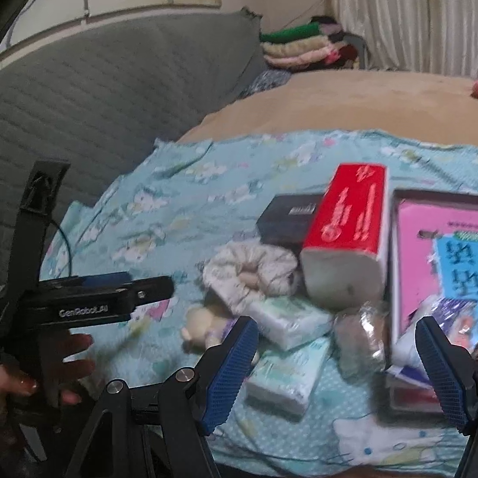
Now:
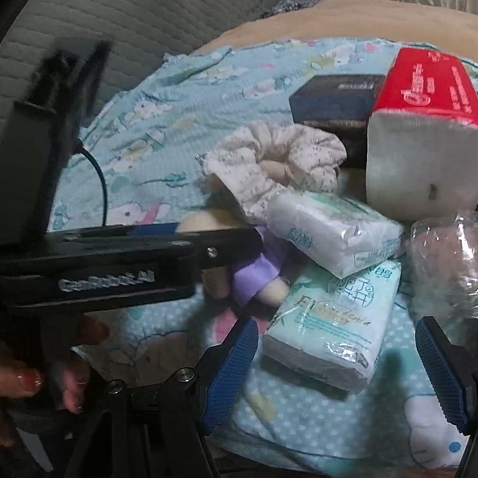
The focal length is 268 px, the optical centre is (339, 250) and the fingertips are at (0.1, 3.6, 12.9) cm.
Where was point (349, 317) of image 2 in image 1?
[292, 371]
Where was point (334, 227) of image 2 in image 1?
[280, 323]
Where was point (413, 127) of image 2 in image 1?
[327, 257]
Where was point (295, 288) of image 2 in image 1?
[263, 356]
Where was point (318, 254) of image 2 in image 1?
[273, 337]
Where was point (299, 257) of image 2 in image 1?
[265, 338]
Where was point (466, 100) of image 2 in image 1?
[367, 226]
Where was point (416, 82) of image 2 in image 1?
[336, 213]
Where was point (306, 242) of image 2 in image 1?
[266, 330]
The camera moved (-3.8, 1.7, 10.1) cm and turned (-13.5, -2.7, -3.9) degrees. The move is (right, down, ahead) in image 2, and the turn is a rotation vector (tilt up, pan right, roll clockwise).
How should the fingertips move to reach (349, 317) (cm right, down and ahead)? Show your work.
In image 1: (292, 371)
Lens distortion: too large to triangulate
Depth by eye: about 12.3 cm
Right of the camera = (x - centre x) * depth / focal length = (349 - 339) * 12.3 / 268 = 0.5 cm
Down from the camera = (y - centre y) * depth / focal length = (317 - 250) * 12.3 / 268 = 3.1 cm
Offset = (right, down, depth) - fingertips = (0.5, 3.1, 12.3) - (0.1, 3.6, 12.9) = (0.4, -0.5, -0.6) cm
Is that point where the fingertips would close? yes
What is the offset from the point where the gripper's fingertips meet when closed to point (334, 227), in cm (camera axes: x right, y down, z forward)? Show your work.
In image 1: (280, 323)
Lens distortion: too large to triangulate
Depth by eye: about 12.0 cm
Right of the camera = (x - centre x) * depth / focal length = (334 - 339) * 12.0 / 268 = -0.2 cm
Down from the camera = (y - centre y) * depth / focal length = (227 - 250) * 12.0 / 268 = -1.0 cm
Offset = (right, down, depth) - fingertips = (-0.2, -1.0, 12.0) - (0.1, 3.6, 12.9) = (-0.3, -4.6, -0.9) cm
Is that point where the fingertips would close? no
